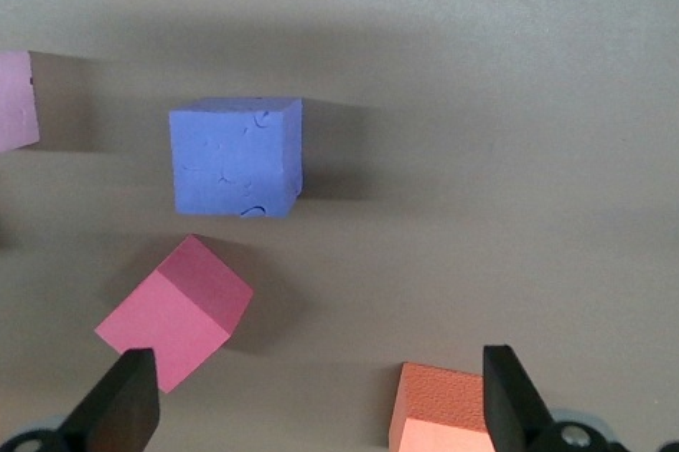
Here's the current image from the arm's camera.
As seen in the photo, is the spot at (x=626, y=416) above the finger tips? No.
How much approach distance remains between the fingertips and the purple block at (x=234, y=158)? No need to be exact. 14 centimetres along the approach axis.
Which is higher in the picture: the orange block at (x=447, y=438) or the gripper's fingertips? The gripper's fingertips are higher in the picture.
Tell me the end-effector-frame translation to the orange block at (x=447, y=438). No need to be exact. Using the gripper's own axes, the move from the fingertips to the orange block at (x=447, y=438) is 7 centimetres to the right, 13 centimetres down and 15 centimetres forward.
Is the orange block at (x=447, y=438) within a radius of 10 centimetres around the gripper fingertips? no
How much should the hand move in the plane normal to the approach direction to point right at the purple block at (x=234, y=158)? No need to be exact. The gripper should go 5 centimetres to the left and 4 centimetres up.
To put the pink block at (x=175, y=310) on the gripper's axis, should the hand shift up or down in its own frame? In the gripper frame, the vertical direction toward the pink block at (x=175, y=310) is down.
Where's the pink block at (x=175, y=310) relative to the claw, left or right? Should be left.
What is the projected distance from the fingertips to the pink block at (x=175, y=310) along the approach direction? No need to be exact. About 16 centimetres.
